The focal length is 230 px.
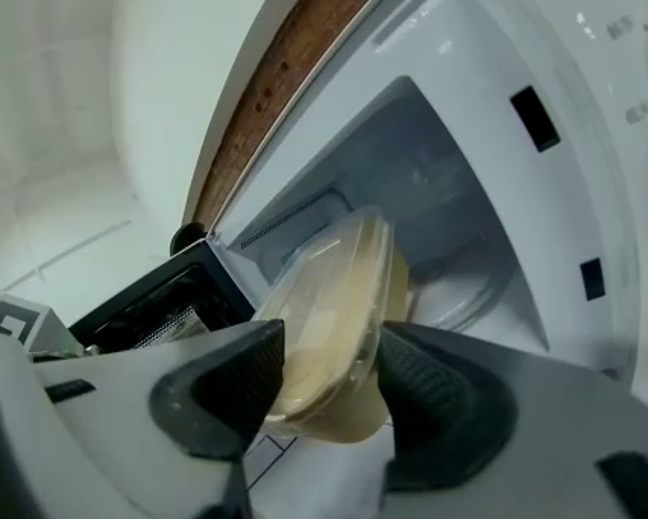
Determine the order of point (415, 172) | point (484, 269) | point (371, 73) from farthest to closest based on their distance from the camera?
point (415, 172) > point (484, 269) > point (371, 73)

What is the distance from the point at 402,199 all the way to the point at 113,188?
3471 millimetres

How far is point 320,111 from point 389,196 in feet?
1.087

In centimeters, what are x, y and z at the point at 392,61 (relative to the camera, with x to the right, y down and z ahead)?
(2.9, -8.0, 7.0)

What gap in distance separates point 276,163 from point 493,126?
12.8 centimetres

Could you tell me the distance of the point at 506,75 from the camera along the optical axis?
0.051m

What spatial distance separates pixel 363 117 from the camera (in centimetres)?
9.8

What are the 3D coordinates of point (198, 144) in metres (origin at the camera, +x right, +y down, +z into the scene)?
(-0.533, -0.458, 0.803)

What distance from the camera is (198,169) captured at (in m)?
0.962

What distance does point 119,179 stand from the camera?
226.7cm

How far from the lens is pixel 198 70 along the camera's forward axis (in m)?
0.546

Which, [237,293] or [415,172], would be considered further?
[415,172]

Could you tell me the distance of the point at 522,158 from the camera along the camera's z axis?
66mm

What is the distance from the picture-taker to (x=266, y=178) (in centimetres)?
16.0

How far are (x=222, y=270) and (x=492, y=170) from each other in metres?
0.302

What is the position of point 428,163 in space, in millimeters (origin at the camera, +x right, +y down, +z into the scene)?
(169, -149, 322)

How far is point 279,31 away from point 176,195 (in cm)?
120.6

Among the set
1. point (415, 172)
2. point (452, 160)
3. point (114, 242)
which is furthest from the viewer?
point (114, 242)

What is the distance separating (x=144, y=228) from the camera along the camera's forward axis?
2359 millimetres

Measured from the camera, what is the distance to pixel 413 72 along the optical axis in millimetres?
69

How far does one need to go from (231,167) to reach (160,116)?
1.639 ft

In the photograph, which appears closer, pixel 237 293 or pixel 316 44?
pixel 237 293

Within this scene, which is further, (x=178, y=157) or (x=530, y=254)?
(x=178, y=157)
